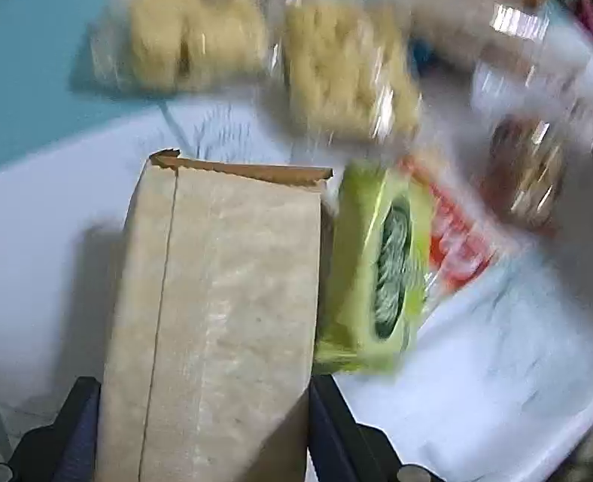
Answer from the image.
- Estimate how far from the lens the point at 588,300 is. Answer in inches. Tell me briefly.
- 8.4 inches from the camera.
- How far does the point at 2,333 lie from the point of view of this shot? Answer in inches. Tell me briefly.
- About 5.7 inches.
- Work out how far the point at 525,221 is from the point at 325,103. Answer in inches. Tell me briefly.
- About 4.4 inches apart.
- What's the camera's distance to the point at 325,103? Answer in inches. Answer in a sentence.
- I'd say 7.7 inches.
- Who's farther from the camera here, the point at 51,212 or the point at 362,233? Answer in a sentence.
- That's the point at 51,212.
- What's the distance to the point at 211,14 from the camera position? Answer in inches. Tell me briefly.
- Close to 7.8 inches.
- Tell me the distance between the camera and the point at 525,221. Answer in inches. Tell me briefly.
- Around 8.3 inches.
